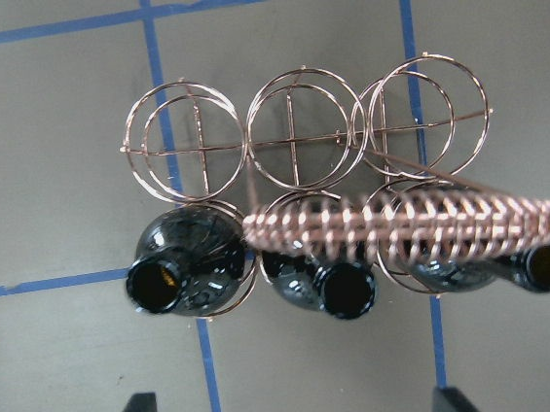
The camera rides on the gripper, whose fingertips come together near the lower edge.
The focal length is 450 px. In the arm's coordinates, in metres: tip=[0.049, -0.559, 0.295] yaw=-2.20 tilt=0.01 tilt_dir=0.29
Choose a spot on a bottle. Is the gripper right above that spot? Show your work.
Bottle: at (185, 272)
Where the gripper would land: (273, 266)
Offset right in the image ≈ -0.042 m
Offset up in the image ≈ 0.040 m
Image right, in the arm's axes = (cos(yaw), sin(yaw)) = (cos(-2.20), sin(-2.20)) = (-0.589, -0.808)
Image up, in the arm's axes = (-sin(yaw), cos(yaw)) = (0.808, -0.589)
Move = offset right × image right + offset up × image up = -0.042 × (-0.589, -0.808) + 0.040 × (0.808, -0.589) = (0.057, 0.010) m
Target = tip + move = (0.049, -0.559) + (0.057, 0.010) = (0.106, -0.549) m
Distance to move = √(0.057² + 0.010²) = 0.058 m
Lined up (within 0.02 m)? 0.058 ≥ 0.02, so no
